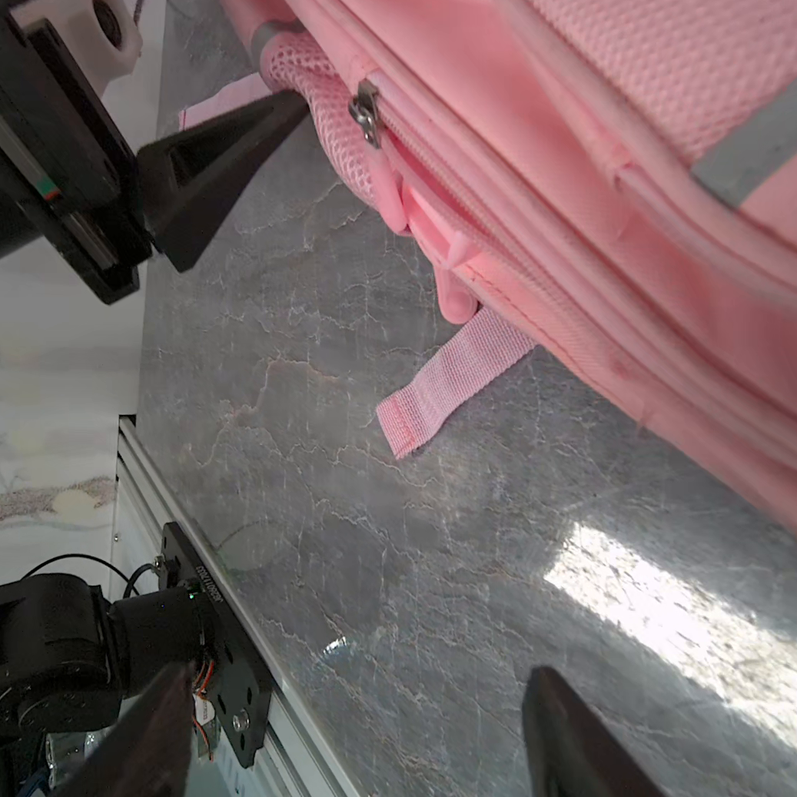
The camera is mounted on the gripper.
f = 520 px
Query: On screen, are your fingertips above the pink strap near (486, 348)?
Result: No.
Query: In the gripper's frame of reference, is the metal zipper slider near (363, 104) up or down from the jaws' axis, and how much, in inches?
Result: The gripper should go 3.7 inches up.
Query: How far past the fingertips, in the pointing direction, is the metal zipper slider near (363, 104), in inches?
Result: Close to 4.4 inches.
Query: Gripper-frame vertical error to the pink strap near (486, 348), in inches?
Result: You'd move 0.8 inches up.
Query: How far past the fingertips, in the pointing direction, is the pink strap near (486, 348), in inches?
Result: Close to 4.6 inches.
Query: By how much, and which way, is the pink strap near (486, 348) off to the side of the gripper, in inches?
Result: Best guess: 2.0 inches right.
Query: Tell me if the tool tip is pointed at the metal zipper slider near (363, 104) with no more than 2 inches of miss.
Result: no
